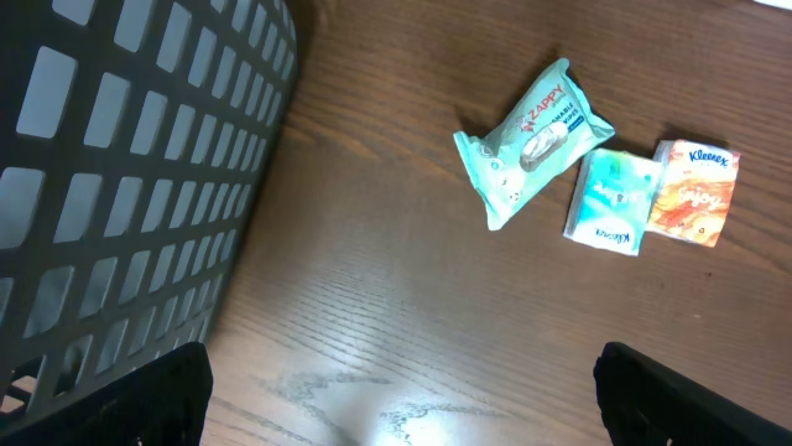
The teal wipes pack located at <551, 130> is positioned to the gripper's right.
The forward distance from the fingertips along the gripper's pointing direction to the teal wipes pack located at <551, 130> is 22.6 centimetres.
